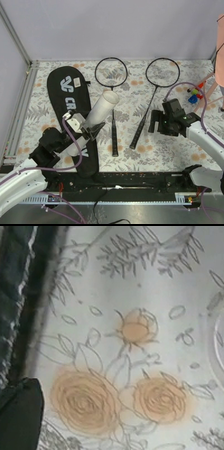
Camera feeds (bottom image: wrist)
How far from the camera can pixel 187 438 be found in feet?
0.794

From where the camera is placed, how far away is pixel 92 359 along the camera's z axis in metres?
0.243

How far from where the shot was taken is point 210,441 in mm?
238

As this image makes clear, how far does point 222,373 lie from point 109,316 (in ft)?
0.193

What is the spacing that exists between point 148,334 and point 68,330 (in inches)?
1.61

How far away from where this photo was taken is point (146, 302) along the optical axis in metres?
0.219

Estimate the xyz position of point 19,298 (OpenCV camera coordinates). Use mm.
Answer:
(-39, -17, 214)

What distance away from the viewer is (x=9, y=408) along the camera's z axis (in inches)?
4.90

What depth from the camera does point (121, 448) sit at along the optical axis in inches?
10.27

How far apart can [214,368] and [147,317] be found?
3.9 cm

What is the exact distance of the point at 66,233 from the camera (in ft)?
0.717

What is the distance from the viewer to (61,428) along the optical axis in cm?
27.0

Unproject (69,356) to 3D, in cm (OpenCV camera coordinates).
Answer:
(-2.0, 0.9, 24.8)

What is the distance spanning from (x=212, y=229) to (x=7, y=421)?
11.6 cm

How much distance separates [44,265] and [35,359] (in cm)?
6.4

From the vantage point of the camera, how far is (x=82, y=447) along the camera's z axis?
27.1cm

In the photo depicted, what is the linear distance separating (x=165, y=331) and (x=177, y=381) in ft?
0.085

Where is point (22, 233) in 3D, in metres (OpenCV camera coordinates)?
(-0.035, -0.042, 0.198)
